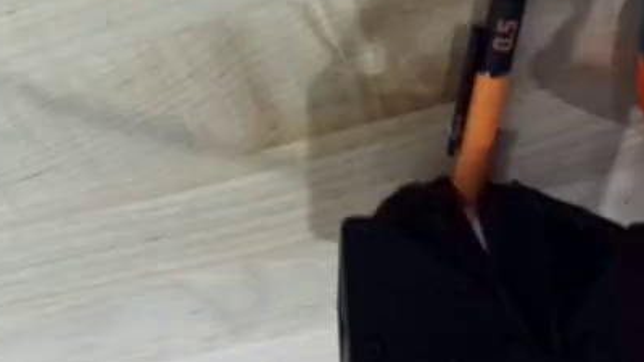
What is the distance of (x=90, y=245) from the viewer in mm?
217

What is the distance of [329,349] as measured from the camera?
25.6cm

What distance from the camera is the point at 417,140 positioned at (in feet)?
0.635

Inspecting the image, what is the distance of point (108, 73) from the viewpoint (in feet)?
0.581

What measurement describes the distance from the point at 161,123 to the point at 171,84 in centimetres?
1.5

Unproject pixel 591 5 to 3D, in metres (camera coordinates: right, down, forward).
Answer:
(0.079, -0.051, 0.167)

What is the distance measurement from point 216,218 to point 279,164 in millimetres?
33

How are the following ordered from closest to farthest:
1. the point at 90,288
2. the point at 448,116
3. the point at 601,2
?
1. the point at 601,2
2. the point at 448,116
3. the point at 90,288

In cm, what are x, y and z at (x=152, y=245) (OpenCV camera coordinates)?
(-6.2, 2.3, 21.8)

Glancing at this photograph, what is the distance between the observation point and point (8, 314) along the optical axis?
0.237 m

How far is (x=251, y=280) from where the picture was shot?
0.230 m

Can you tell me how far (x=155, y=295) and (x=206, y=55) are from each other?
0.105 meters

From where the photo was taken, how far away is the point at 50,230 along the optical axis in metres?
0.213

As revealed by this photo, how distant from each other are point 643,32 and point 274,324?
171mm

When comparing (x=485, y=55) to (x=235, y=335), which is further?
(x=235, y=335)

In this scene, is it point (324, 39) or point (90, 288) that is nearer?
point (324, 39)

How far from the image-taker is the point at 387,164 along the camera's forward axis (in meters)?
0.199
